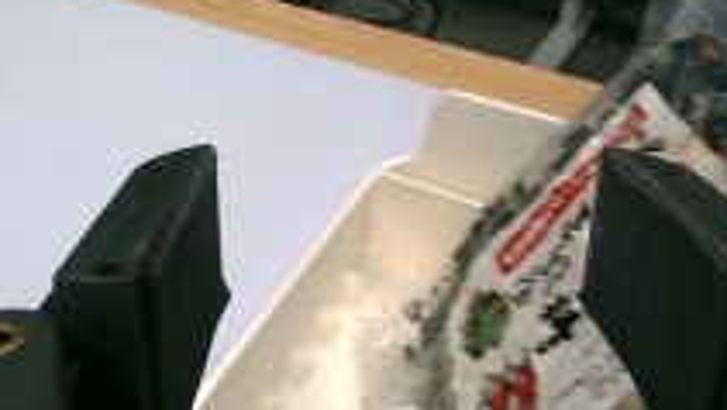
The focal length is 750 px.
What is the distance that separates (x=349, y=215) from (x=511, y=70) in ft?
0.864

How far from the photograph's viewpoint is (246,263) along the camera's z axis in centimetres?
38.9

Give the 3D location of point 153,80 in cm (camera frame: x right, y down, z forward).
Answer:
(-14.5, -8.5, 50.6)

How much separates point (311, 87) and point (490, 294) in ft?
0.873

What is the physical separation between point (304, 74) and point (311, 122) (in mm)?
55

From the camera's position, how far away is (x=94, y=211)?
0.415m

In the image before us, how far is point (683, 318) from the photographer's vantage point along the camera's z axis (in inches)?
3.28

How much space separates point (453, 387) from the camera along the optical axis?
0.900ft

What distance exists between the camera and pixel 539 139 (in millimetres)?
334

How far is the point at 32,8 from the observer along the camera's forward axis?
0.575m

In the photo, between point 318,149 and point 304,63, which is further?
point 304,63

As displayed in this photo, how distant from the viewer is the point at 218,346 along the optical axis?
35.0cm

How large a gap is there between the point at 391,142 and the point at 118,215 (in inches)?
15.21

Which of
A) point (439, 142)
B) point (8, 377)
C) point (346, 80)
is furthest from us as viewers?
point (346, 80)

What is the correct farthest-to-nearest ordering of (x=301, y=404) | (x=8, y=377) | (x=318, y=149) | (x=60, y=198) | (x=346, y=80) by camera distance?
(x=346, y=80)
(x=318, y=149)
(x=60, y=198)
(x=301, y=404)
(x=8, y=377)

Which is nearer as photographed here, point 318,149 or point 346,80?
point 318,149

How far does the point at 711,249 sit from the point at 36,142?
0.450 m

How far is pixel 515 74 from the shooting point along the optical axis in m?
0.552

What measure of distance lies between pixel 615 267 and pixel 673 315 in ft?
0.047

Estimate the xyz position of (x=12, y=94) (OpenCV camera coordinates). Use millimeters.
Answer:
(-237, -74, 492)

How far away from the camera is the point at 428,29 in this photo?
179.1cm

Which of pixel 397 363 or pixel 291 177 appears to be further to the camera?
pixel 291 177

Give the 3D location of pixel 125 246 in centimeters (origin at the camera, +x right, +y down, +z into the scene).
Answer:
(-2.5, 0.4, 7.7)
